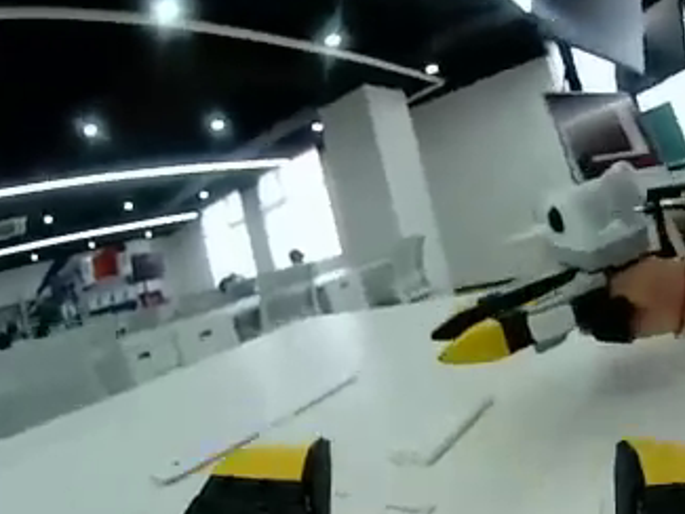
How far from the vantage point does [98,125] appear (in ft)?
12.36

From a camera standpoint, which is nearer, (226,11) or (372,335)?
(372,335)

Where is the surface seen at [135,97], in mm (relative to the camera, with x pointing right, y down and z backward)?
(-1981, -1400, -3619)

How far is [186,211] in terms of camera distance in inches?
257.51

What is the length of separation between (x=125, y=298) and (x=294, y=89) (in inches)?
149.48

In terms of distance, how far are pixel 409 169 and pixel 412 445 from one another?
14.234 ft

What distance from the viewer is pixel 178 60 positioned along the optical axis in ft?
10.88

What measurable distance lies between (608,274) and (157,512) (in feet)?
1.42

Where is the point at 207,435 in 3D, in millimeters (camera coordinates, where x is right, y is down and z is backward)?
(-174, 208, -497)

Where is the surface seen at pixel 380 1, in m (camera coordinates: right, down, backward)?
(0.185, -2.060, -3.205)

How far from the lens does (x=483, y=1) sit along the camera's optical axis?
133.87 inches

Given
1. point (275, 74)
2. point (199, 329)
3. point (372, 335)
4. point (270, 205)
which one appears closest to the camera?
point (372, 335)

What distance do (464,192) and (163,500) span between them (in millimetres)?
5020

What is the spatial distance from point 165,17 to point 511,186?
3.84m

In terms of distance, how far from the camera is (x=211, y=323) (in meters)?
2.64

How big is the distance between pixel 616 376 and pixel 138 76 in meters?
3.97

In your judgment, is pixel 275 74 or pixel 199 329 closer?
pixel 199 329

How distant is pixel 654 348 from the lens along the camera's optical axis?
1.109 feet

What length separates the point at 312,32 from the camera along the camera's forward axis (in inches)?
136.45

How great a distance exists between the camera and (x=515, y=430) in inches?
12.02

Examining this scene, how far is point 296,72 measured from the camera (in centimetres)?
410.9

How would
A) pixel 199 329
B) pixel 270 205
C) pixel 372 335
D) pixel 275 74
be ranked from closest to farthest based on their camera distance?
1. pixel 372 335
2. pixel 199 329
3. pixel 275 74
4. pixel 270 205
